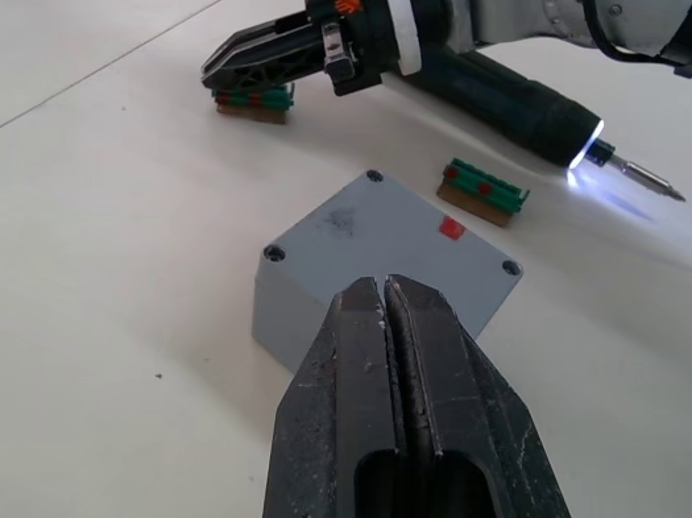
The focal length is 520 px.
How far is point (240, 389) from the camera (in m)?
0.21
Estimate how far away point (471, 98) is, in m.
0.35
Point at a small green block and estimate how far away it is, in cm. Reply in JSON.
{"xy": [253, 102], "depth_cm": 31.3}
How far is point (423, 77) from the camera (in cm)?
35.9
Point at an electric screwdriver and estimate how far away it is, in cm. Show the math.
Location: (496, 86)
Endpoints: (535, 153), (566, 96)
Span in pixels = √((566 - 535)² + (153 - 96)²) = 65 px
Physical span ≈ 4.1 cm
Distance = focal length × physical span / span in pixels = 520 × 4.1 / 65 = 32.8 cm
